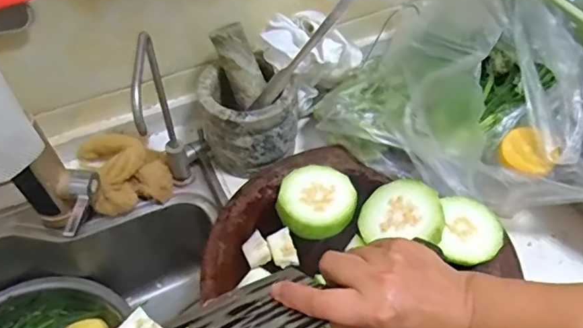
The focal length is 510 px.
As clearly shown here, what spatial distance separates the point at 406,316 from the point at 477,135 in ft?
1.19

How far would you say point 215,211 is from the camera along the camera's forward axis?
29.82 inches

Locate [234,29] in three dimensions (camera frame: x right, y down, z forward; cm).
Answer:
(-7.6, -17.9, 67.9)

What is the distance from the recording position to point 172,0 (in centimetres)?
66.8

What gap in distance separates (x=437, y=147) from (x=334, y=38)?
0.20 metres

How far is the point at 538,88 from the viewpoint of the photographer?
2.136ft

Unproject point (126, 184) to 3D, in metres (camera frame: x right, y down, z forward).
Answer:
(-0.237, 0.030, 0.731)

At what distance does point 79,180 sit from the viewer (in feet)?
2.16

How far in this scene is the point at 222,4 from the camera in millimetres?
707

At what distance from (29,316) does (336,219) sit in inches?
21.03

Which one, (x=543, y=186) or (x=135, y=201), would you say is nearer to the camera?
(x=543, y=186)

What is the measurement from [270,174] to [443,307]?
38.3cm

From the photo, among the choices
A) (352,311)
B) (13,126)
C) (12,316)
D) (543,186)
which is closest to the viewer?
(352,311)

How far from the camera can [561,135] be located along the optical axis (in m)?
0.64

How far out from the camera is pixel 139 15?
2.149ft

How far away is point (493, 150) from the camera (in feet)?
2.23

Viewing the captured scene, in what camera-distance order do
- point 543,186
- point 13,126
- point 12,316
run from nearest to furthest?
point 13,126 < point 543,186 < point 12,316

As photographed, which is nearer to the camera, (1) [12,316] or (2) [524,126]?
(2) [524,126]

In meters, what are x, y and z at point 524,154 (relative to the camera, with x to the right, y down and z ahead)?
(0.300, -0.012, 0.651)

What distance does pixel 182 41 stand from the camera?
0.70m

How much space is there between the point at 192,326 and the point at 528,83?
540 mm

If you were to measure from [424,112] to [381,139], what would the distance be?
0.222 feet

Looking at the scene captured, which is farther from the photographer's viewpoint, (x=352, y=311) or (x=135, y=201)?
(x=135, y=201)
